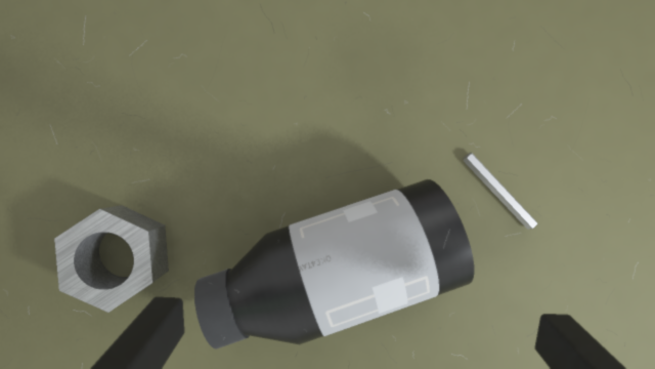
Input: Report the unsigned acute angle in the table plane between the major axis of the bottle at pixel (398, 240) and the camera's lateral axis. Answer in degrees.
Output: 18
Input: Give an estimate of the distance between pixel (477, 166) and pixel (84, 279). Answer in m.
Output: 0.187
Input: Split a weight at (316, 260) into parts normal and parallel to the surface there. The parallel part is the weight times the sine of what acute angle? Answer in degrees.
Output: 27
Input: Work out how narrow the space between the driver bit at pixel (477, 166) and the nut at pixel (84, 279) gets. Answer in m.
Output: 0.150
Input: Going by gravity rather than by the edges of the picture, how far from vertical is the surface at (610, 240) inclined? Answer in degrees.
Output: 90
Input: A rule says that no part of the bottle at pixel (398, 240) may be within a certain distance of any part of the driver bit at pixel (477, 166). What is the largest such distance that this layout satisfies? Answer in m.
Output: 0.028
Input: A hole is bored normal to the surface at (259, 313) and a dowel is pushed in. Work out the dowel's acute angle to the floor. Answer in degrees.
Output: 62
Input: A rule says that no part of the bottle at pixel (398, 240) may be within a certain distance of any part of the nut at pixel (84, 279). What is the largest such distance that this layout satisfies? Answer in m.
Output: 0.020
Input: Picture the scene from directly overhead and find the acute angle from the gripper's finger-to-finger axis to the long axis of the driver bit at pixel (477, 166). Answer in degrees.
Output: 43
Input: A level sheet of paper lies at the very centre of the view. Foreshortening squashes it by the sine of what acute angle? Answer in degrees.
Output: 86
